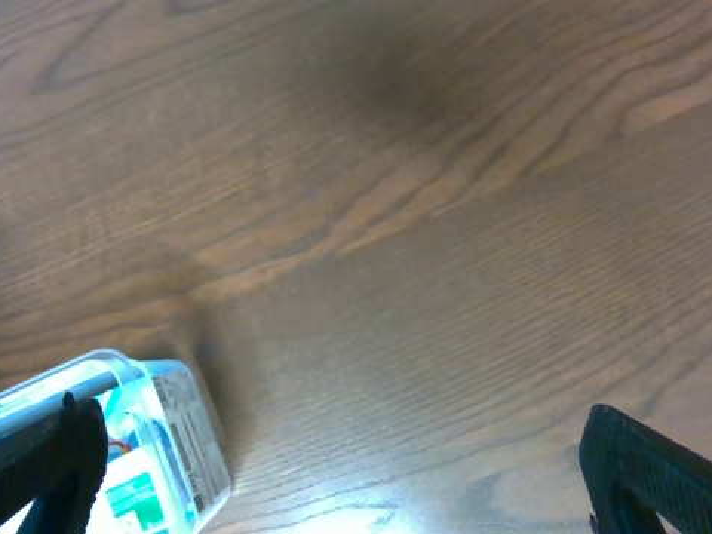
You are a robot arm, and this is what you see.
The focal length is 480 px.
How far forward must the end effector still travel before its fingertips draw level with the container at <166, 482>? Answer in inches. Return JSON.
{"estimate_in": 5}
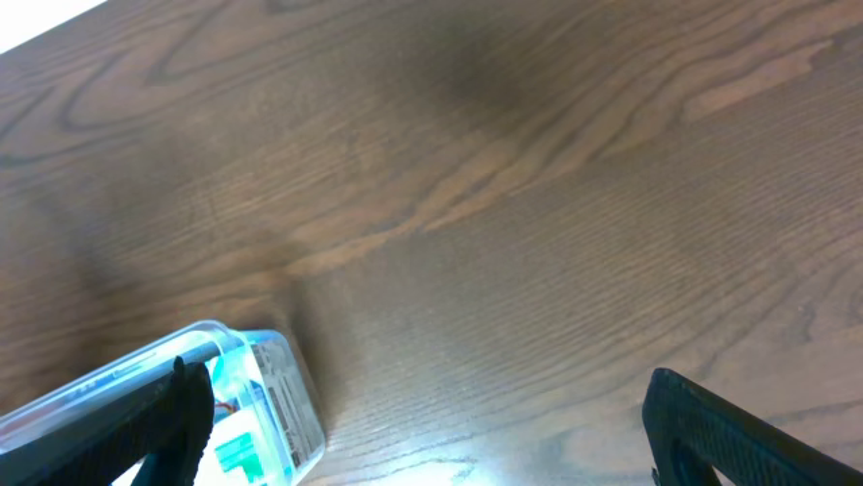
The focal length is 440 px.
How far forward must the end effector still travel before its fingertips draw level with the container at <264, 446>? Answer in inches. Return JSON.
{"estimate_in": 5}
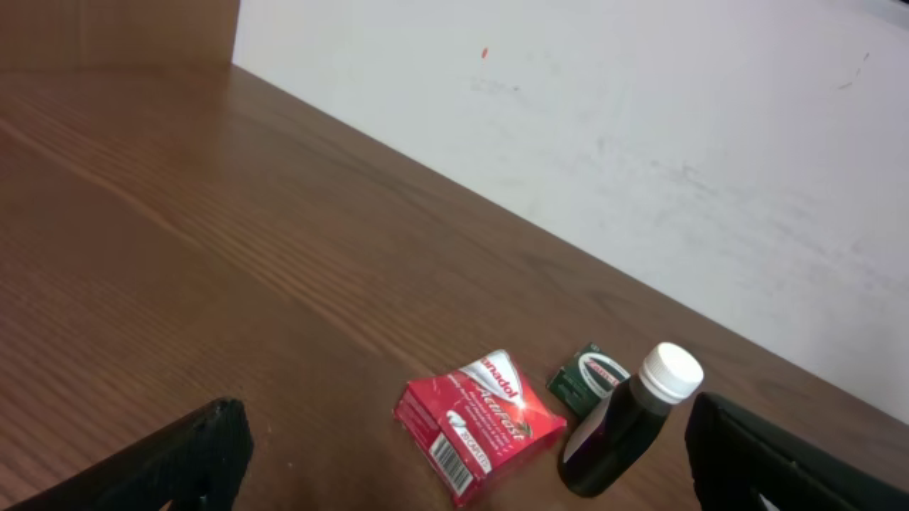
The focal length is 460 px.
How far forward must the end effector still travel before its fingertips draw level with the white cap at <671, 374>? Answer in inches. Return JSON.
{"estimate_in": 5}
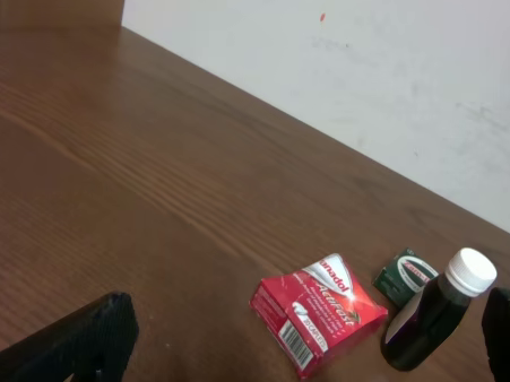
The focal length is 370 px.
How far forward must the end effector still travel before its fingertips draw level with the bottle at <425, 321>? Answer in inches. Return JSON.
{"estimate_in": 5}
